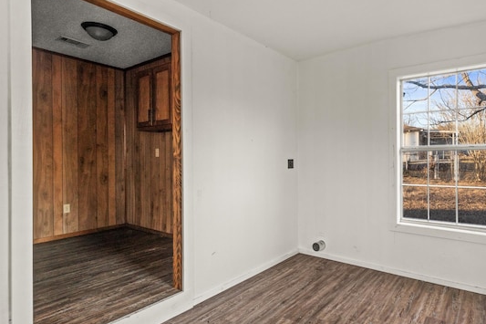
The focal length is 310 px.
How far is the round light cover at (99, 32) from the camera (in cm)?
328.3
